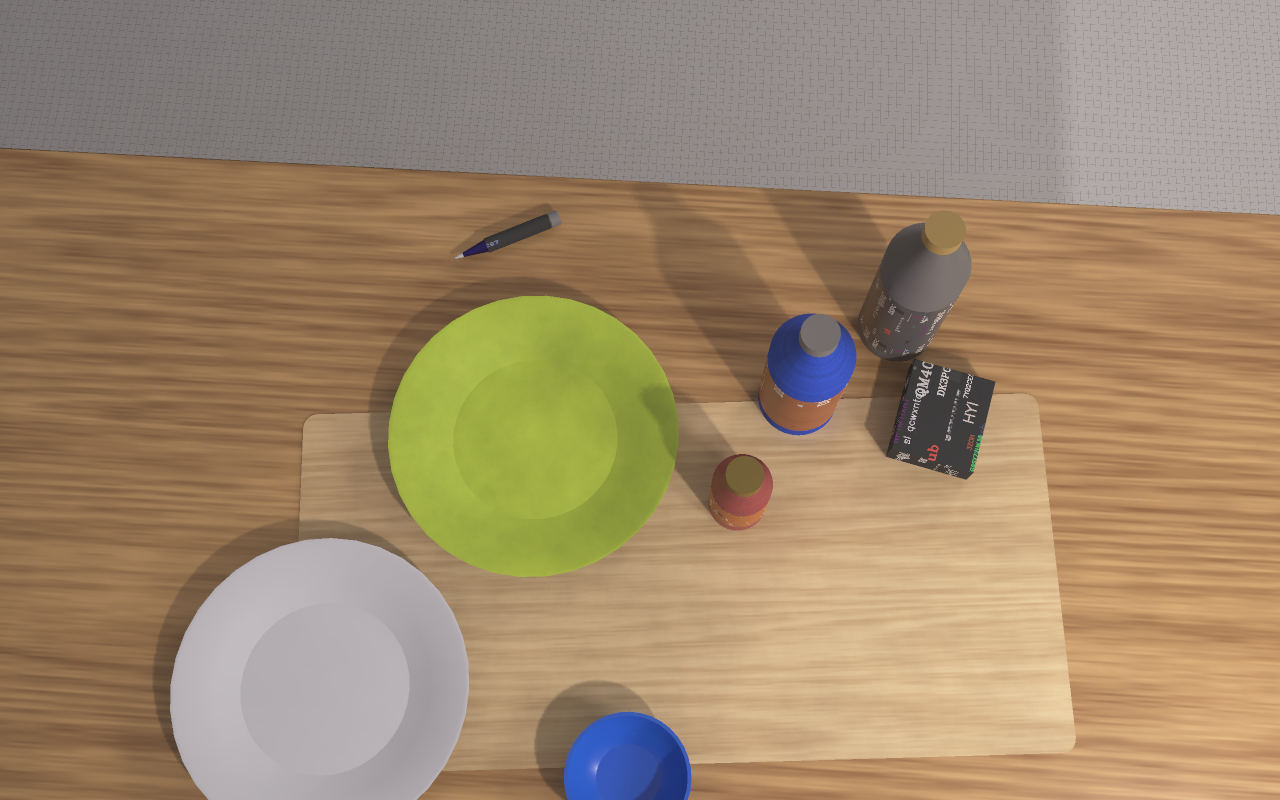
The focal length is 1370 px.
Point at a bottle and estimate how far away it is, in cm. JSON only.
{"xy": [740, 492], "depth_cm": 105.4}
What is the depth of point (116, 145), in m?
2.215
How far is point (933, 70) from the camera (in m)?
2.239
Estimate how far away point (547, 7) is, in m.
2.278
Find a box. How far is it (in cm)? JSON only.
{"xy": [941, 419], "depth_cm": 114.7}
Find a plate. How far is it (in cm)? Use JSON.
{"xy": [320, 678], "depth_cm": 111.7}
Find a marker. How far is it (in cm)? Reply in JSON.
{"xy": [514, 234], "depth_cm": 121.5}
